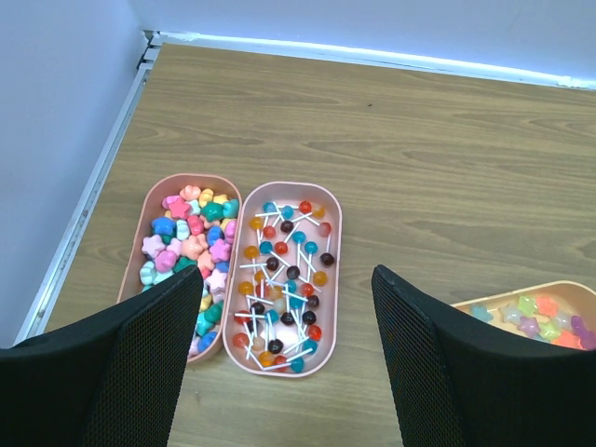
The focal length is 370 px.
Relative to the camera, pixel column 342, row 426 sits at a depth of 33 centimeters.
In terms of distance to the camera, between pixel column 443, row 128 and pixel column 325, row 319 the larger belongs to pixel column 443, row 128.
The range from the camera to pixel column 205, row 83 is 50 centimeters.
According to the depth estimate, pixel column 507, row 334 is 8 centimeters from the camera.
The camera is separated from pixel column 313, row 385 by 35 centimeters.
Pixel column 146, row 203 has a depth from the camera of 38 centimeters.
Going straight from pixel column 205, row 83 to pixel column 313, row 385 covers 40 centimeters.
